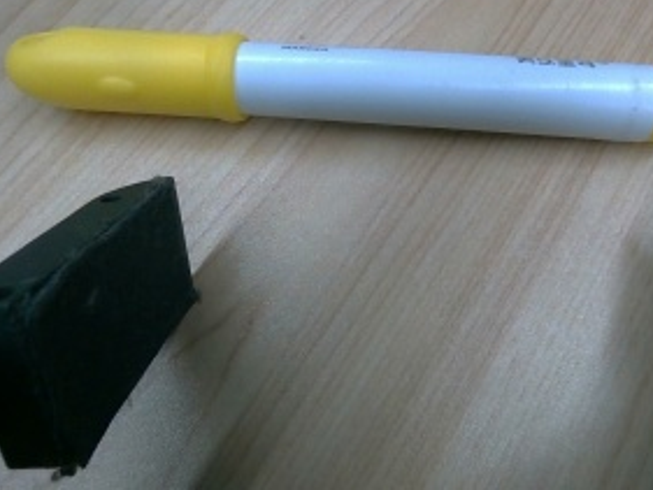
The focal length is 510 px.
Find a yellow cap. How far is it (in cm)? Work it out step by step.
Position in the image: (119, 70)
Edge pixels: (7, 69), (232, 76)
Size in pixels = √((232 - 7)² + (76 - 69)²) = 225 px
Real size ≈ 4.4 cm
Depth = focal length · real size / size in pixels = 510 · 4.4 / 225 = 10.0 cm
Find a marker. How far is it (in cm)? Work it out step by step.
Position in the image: (231, 77)
Edge pixels: (351, 121), (355, 49)
Size in pixels = √((355 - 351)² + (121 - 49)²) = 72 px
Real size ≈ 1.4 cm
Depth = focal length · real size / size in pixels = 510 · 1.4 / 72 = 9.9 cm
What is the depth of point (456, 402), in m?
0.09
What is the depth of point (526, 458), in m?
0.08
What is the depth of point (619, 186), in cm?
10.3
